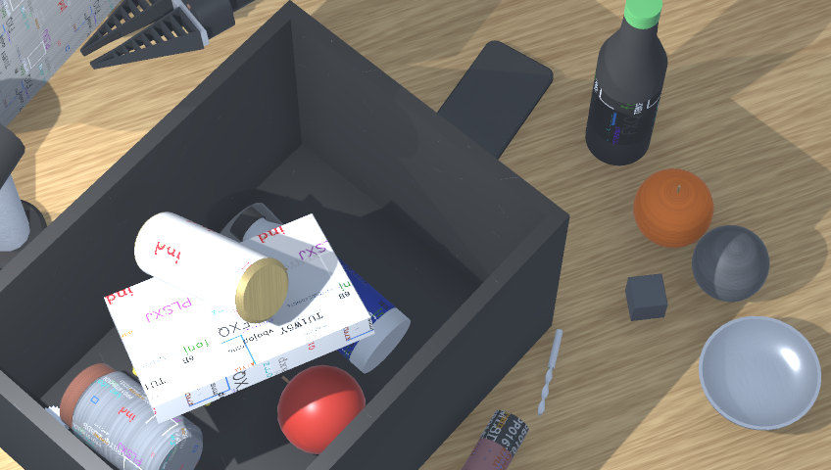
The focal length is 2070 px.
- z offset the phone near [496, 96] from the can near [212, 267]: 0.33 metres
- Euclidean the spot at pixel [388, 78]–the phone near [496, 96]: 0.26 metres
- distance the spot at pixel [100, 398] to the box near [229, 349]: 0.14 metres
- the box near [229, 349] depth estimate: 1.61 metres
- camera range to the jar near [126, 423]: 1.67 metres
- camera range to the spot at pixel [749, 66]: 1.94 metres
